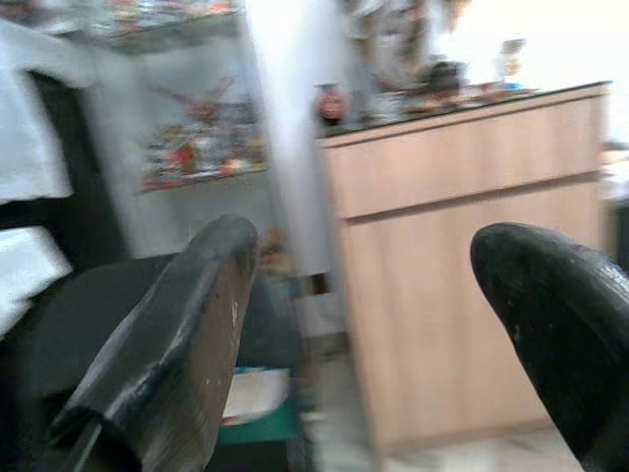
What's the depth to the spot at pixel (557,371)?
The estimated depth of the spot at pixel (557,371) from the camera is 7.3 cm.
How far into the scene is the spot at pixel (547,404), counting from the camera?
The range from the camera to the spot at pixel (547,404) is 7.8 cm.
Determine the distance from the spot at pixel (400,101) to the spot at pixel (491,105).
The Euclidean distance from the spot at pixel (400,101) to the spot at pixel (491,105) measures 22.3 cm.
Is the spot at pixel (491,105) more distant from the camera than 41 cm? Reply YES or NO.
YES
